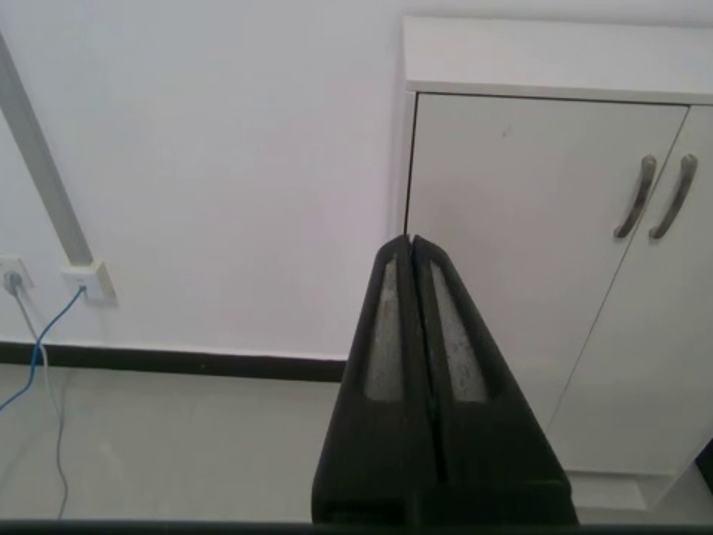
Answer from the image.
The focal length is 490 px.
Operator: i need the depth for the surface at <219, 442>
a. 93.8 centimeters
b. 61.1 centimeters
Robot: a. 93.8 centimeters
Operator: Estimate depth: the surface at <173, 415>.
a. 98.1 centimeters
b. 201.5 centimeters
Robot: a. 98.1 centimeters
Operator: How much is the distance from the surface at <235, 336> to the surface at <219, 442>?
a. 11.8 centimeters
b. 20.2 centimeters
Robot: b. 20.2 centimeters
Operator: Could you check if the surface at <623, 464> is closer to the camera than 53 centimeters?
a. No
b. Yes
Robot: a. No
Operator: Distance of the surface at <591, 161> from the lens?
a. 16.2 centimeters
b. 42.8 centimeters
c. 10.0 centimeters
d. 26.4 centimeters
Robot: b. 42.8 centimeters
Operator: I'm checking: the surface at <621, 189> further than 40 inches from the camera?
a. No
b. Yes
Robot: a. No
